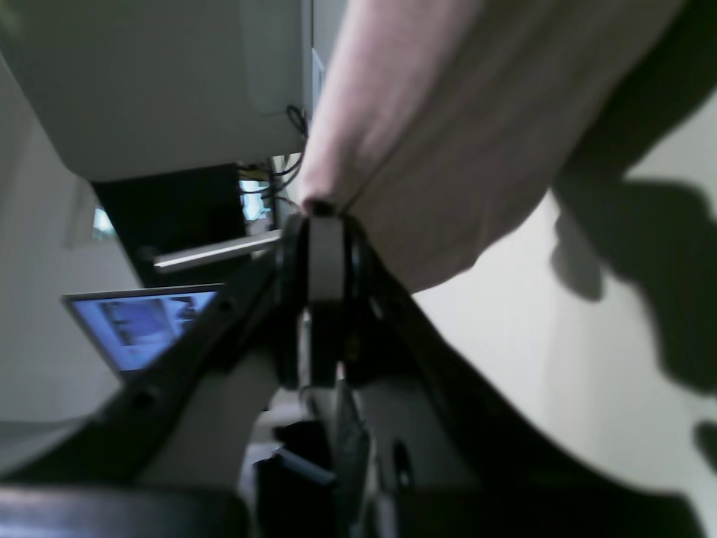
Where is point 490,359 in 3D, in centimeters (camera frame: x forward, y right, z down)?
(29.2, 9.1, 6.3)

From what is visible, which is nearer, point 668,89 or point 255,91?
point 668,89

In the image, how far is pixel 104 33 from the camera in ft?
1.718

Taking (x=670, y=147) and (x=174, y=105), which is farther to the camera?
(x=174, y=105)

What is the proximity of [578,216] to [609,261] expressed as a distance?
0.079ft

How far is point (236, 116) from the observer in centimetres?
63.5

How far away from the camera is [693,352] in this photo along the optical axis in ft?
0.500

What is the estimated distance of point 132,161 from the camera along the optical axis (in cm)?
65.3

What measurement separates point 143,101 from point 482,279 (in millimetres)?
577

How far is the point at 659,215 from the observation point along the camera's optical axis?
0.156m

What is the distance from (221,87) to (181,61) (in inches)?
2.49

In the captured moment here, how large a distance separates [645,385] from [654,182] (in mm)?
81

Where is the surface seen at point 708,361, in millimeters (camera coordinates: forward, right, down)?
(148, 119, 32)

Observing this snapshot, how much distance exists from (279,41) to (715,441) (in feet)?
2.018

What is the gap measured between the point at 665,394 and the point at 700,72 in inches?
4.52

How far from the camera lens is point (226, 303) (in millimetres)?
85

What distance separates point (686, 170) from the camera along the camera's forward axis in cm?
14.4

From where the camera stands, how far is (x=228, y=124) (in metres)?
0.640

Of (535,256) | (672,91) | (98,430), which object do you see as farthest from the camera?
(535,256)

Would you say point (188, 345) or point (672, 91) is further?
point (672, 91)

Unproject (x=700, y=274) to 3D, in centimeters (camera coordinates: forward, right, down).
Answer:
(14.5, 11.4, 0.2)

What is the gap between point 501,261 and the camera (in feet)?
0.836

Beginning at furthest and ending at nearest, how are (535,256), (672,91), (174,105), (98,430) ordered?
(174,105), (535,256), (672,91), (98,430)
